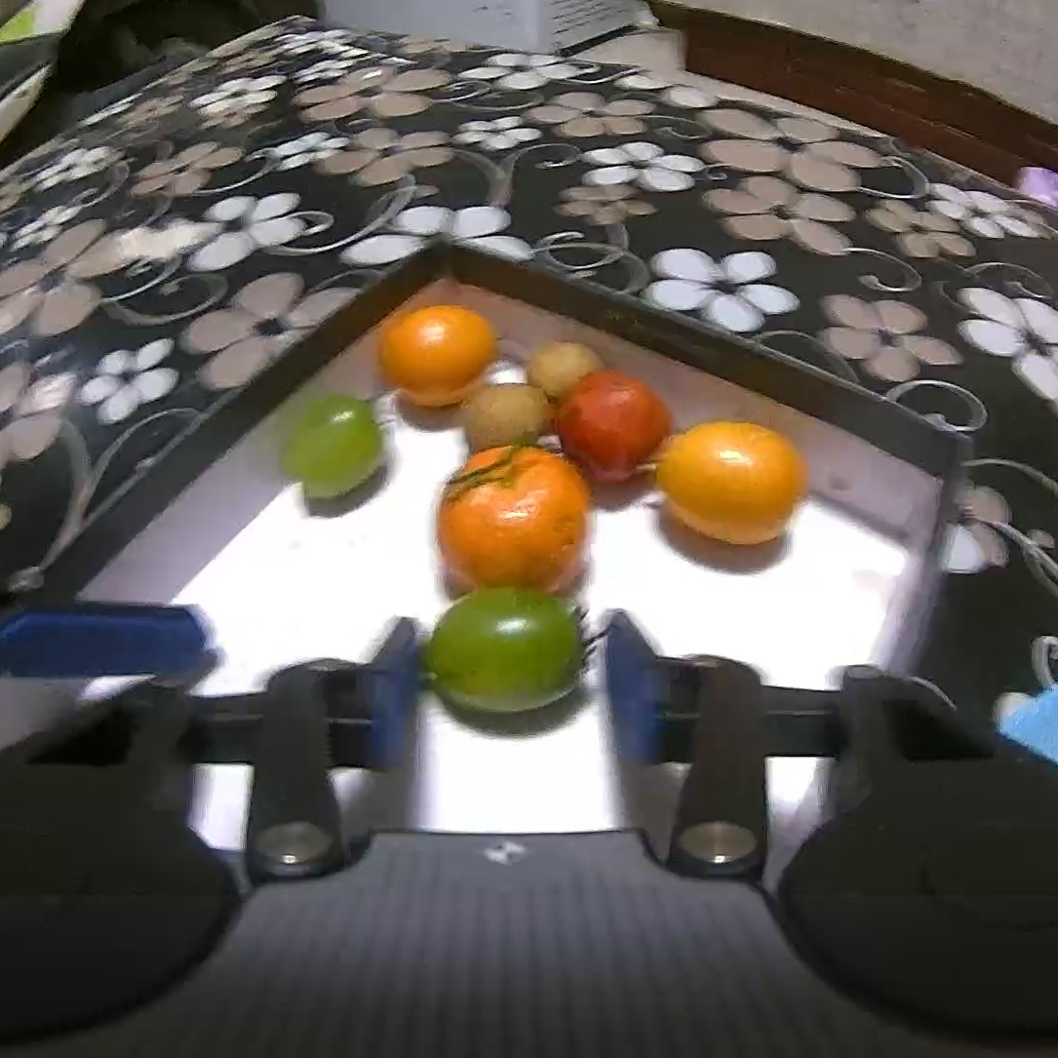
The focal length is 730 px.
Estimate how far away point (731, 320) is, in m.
0.26
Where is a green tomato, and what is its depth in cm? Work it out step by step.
Position in the image: (504, 647)
Endpoints: (503, 589), (503, 712)
Size in the image = 712 − 589 = 123 px
Real size ≈ 2.7 cm
Depth = focal length × real size / size in the image = 730 × 2.7 / 123 = 16.0 cm
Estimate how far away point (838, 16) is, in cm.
125.5
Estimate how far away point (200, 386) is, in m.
0.25
